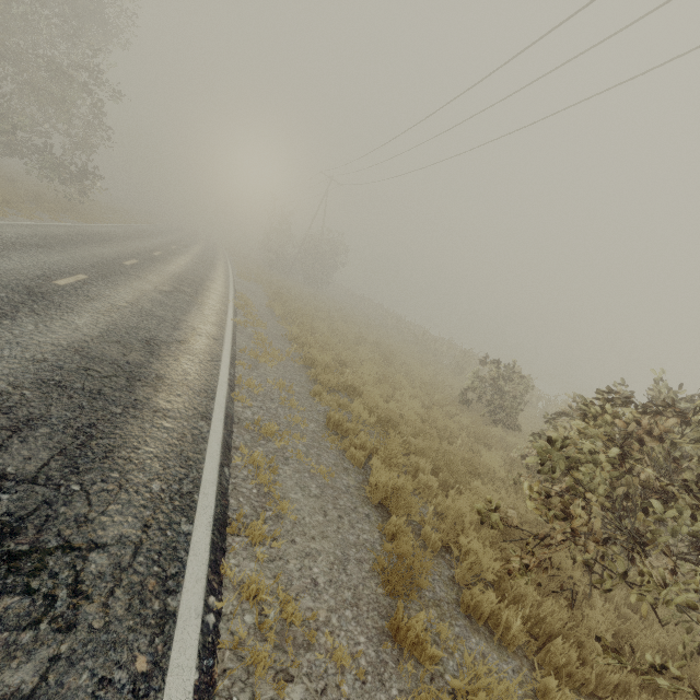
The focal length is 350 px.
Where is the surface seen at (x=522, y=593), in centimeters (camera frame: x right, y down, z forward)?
(200, 282, 405)

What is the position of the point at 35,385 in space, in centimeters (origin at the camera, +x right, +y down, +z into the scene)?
(-362, 41, 403)

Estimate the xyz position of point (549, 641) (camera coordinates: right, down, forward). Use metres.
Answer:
(2.23, 3.25, 3.90)

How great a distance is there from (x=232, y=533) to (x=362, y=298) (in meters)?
35.0

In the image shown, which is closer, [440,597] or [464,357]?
[440,597]

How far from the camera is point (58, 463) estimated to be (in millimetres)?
3180

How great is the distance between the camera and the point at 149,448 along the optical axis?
388cm

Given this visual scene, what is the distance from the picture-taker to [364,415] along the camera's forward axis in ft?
21.5

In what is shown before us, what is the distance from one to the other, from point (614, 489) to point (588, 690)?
2.19 meters

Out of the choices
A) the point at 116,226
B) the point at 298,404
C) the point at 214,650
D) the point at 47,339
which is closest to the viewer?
the point at 214,650

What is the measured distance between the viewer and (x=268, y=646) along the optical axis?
2.49 metres

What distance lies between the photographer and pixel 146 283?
1053 centimetres

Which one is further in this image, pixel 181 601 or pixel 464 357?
pixel 464 357

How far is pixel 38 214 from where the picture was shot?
15828 mm

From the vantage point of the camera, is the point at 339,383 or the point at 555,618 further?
the point at 339,383

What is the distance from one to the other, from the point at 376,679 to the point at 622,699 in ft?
10.0

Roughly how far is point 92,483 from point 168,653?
164 cm

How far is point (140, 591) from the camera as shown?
8.17 feet

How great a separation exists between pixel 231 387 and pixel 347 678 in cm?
473

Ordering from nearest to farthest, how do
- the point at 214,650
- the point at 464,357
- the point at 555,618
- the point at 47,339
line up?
1. the point at 214,650
2. the point at 555,618
3. the point at 47,339
4. the point at 464,357

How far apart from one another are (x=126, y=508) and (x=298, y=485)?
2103 mm

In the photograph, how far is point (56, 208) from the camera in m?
17.6
